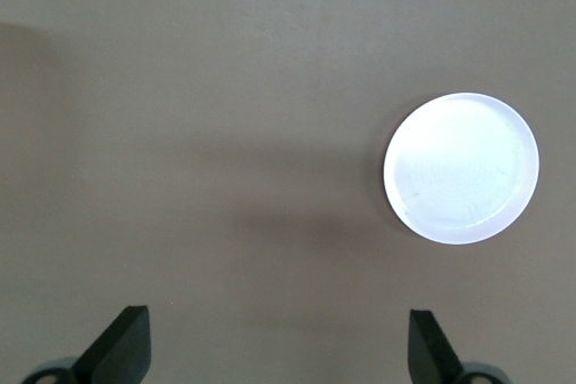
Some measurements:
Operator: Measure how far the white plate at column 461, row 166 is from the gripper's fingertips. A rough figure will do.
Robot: 17 in
